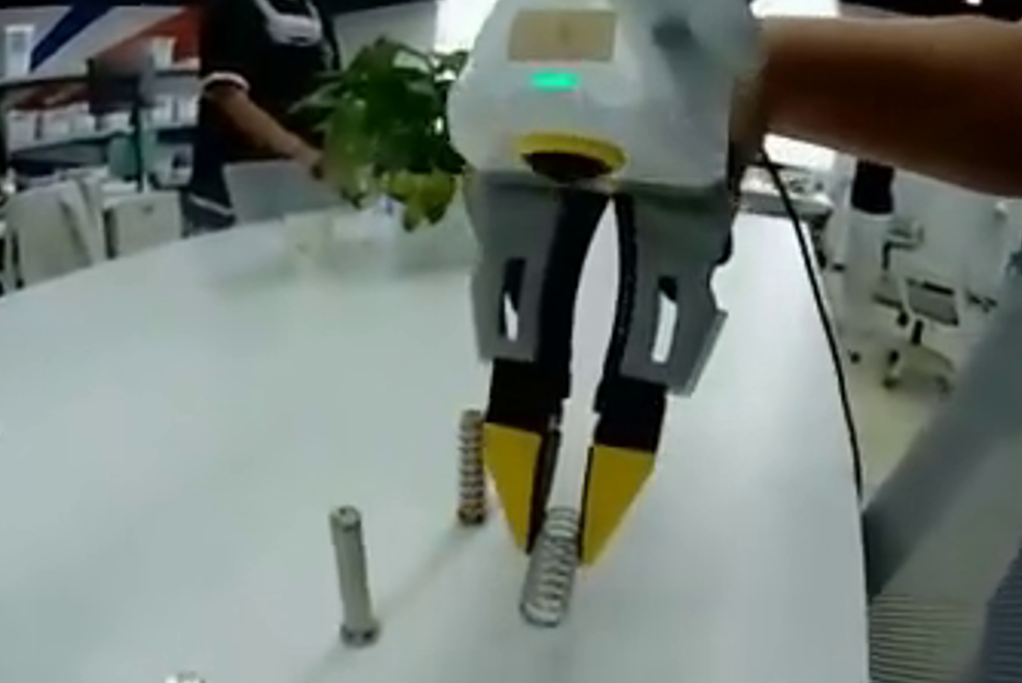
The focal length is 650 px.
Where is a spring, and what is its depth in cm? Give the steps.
Pixel: (555, 552)
Edges: (540, 626), (565, 509)
Size in pixels = √((565 - 540)² + (626 - 509)²) = 120 px
True size ≈ 4.2 cm
Distance = focal length × true size / size in pixels = 650 × 4.2 / 120 = 22.8 cm
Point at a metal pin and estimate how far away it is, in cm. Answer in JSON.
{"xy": [344, 522], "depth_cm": 21.4}
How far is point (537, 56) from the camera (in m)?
0.132
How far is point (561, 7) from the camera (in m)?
0.130
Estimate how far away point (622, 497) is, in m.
0.209
